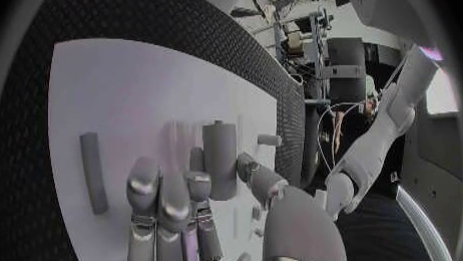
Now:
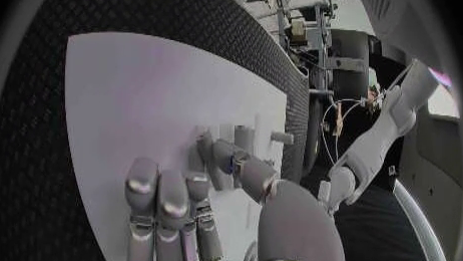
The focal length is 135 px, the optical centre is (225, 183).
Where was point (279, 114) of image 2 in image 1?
[269, 119]
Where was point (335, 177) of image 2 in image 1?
[332, 184]
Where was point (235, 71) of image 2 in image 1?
[216, 73]
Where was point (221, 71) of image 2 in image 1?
[202, 73]
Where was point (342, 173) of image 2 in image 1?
[339, 179]
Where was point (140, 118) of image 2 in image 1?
[117, 115]
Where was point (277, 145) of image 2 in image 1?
[267, 149]
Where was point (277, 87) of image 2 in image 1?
[267, 93]
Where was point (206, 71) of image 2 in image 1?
[185, 72]
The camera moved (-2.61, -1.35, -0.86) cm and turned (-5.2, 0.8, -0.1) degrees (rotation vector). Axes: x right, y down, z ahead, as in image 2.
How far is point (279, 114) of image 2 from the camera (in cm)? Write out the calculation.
Match in image 1: (269, 119)
Lens distortion: too large to triangulate
Estimated depth ~ 28.2 cm
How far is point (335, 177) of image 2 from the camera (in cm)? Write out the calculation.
Match in image 1: (332, 184)
Lens distortion: too large to triangulate
Estimated depth ~ 33.6 cm
